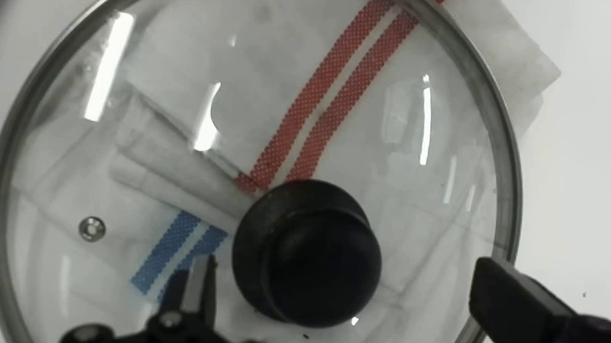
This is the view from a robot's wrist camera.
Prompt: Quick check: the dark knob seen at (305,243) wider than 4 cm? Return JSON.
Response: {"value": true}

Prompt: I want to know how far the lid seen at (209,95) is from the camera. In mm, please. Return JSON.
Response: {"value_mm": 183}

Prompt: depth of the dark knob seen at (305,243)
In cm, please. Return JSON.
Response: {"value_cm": 15.8}

